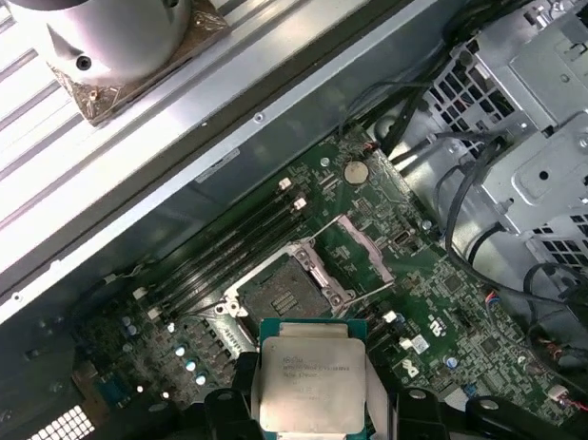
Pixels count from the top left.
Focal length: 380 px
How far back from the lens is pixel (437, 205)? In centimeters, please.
33.1 cm
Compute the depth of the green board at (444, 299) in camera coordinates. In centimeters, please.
31.3 cm
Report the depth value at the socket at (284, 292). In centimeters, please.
31.1 cm
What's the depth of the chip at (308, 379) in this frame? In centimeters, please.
15.3 cm
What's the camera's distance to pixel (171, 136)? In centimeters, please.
35.3 cm
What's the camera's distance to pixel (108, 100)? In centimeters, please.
34.5 cm
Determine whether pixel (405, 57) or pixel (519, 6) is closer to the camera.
pixel (519, 6)
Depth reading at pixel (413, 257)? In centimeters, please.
31.6 cm
